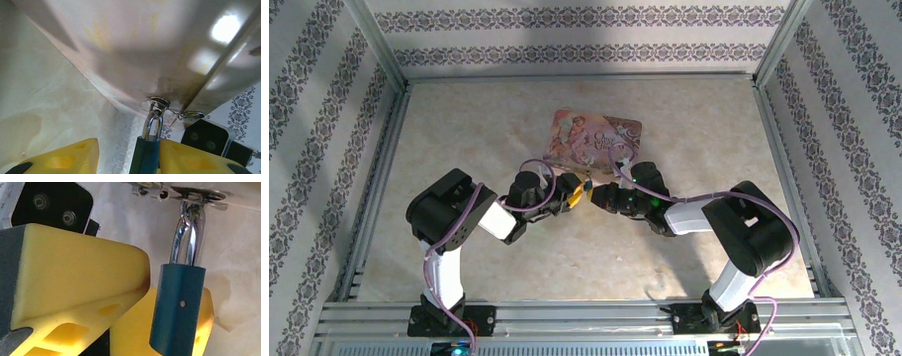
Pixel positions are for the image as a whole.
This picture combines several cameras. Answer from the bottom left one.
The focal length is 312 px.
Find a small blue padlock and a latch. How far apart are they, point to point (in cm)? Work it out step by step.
Small blue padlock: pixel (179, 310), depth ~ 8.8 cm
Latch: pixel (193, 195), depth ~ 8.4 cm
Offset in the image plane ~ 3.2 cm
Depth offset = 8.8 - 8.4 = 0.4 cm
Total distance = sqrt(offset in the image plane**2 + depth offset**2) = sqrt(3.2**2 + 0.4**2) = 3.2 cm
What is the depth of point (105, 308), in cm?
8.9
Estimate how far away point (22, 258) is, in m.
0.089
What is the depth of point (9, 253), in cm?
9.4
